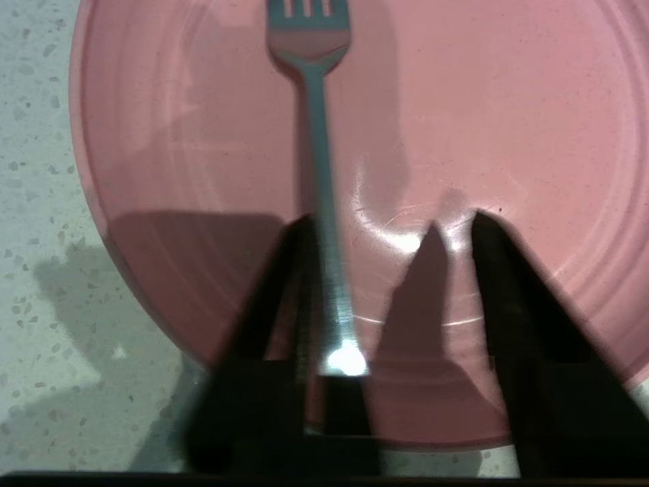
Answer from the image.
Input: Tell me how far into the scene the pink plate at 560,136 sits, measured from the camera.
A. 22 cm B. 14 cm
Output: B
Input: Find the depth of the silver fork at 317,136.
A. 8 cm B. 4 cm C. 14 cm
Output: C
Input: 20 cm — is the point at 221,116 closer than that to the camera?
A. Yes B. No
Output: A
Input: Where along the depth axis is the point at 256,25, counting from the camera?
A. 7 cm B. 14 cm
Output: B
Input: How far from the point at 59,325 is the pink plate at 560,136?
A. 17 cm B. 33 cm C. 65 cm
Output: A
Input: For this image, determine the depth of the point at 6,128.
A. 15 cm B. 27 cm C. 48 cm
Output: A
Input: Find the depth of the point at 91,259.
A. 2 cm B. 7 cm C. 14 cm D. 3 cm
Output: C
Input: Can you tell how far the point at 59,325 is from the camera?
A. 9 cm B. 23 cm C. 38 cm D. 14 cm
Output: D
